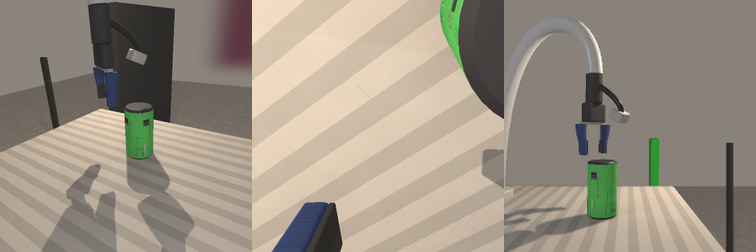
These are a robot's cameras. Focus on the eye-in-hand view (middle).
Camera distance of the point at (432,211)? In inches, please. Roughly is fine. 10
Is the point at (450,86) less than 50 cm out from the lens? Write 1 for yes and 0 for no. 1
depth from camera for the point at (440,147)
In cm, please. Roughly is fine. 23
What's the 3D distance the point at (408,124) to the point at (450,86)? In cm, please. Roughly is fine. 4
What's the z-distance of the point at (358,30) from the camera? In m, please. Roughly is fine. 0.21
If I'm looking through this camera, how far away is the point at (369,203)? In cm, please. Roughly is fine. 26
